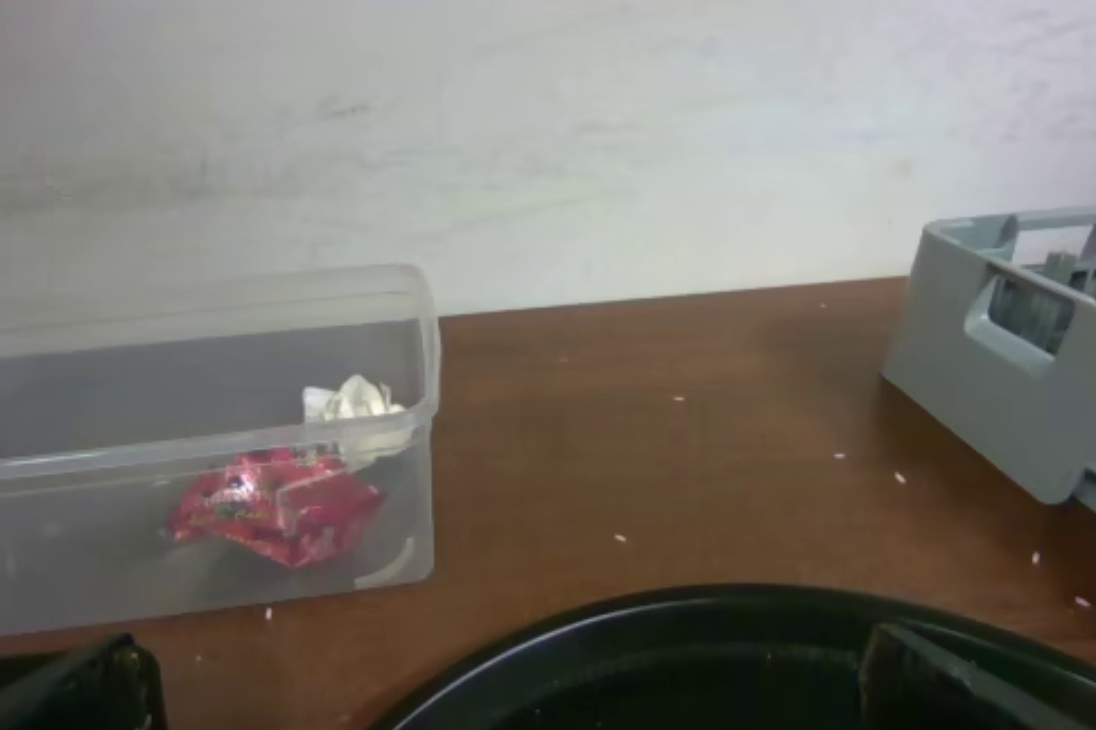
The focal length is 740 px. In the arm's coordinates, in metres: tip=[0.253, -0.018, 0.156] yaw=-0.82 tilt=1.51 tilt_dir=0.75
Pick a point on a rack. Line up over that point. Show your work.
Rack: at (1051, 340)
Going straight down, the gripper lands: below the image
Error right in the image ≈ 0.274 m
Error up in the image ≈ 0.274 m
Image right, in the arm's axes = (cos(yaw), sin(yaw)) = (cos(-0.82), sin(-0.82)) = (0.682, -0.731)
Image up, in the arm's axes = (-sin(yaw), cos(yaw)) = (0.731, 0.682)
Move = error right · image right + error up · image up = 0.274 · (0.682, -0.731) + 0.274 · (0.731, 0.682) = (0.387, -0.013) m
New position = tip + move = (0.253, -0.018) + (0.387, -0.013) = (0.640, -0.031) m
Distance to move = √(0.387² + (-0.013)²) = 0.387 m
Lined up before moving (within 0.02 m)? 0.387 ≥ 0.02, so no
